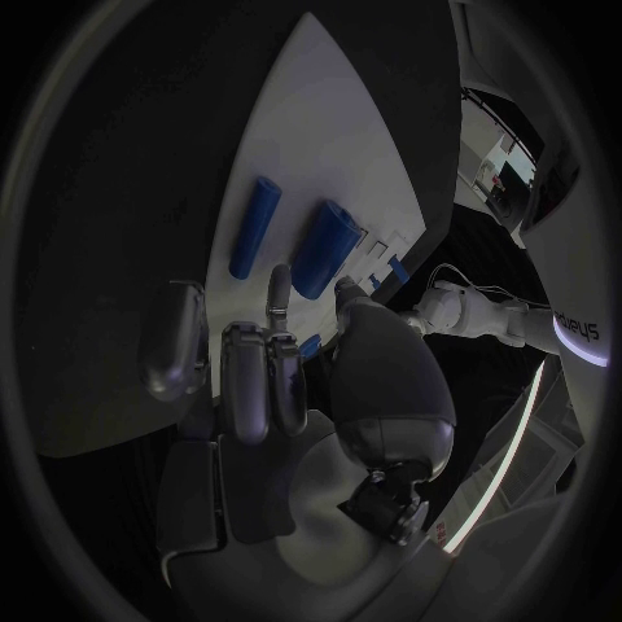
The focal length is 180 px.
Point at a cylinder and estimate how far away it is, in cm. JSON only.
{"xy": [333, 233], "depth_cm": 10.7}
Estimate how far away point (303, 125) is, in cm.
6.8
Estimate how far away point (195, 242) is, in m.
0.09
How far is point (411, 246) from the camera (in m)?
0.33
